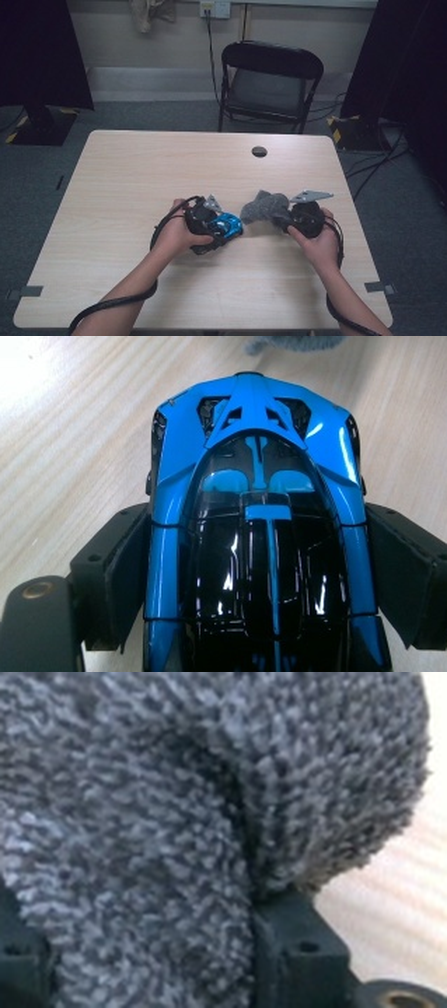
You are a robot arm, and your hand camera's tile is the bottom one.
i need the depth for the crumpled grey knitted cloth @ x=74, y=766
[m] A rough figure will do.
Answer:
Close to 0.07 m.
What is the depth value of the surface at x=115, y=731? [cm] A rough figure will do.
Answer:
Roughly 7 cm.
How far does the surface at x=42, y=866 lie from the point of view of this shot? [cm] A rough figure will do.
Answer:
That's 8 cm.
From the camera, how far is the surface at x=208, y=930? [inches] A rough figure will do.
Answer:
3 in, roughly.
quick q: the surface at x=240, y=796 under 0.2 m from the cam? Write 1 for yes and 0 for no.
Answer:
1
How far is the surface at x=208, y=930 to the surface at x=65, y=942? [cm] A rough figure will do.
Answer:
approx 2 cm
